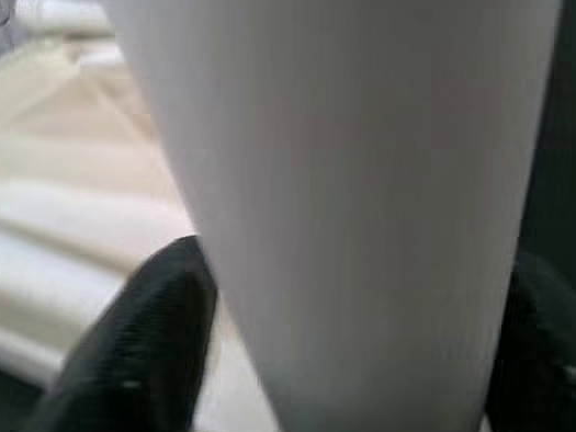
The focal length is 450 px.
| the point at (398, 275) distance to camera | 53 mm. |
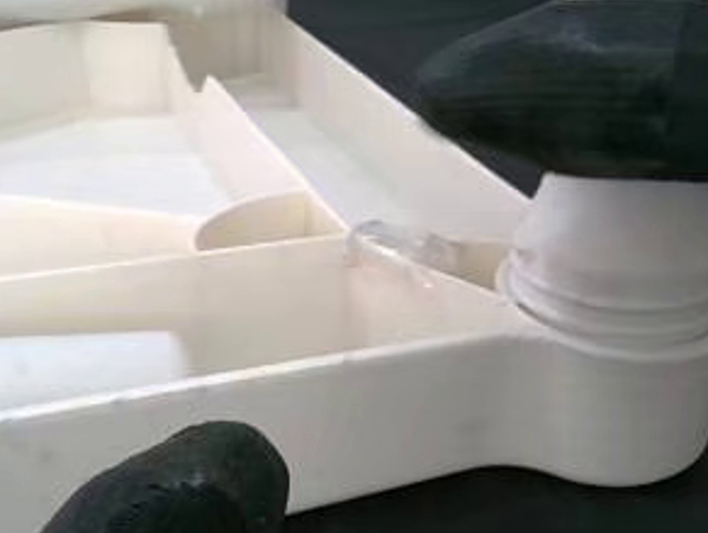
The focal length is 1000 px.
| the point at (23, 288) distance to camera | 220 mm. |
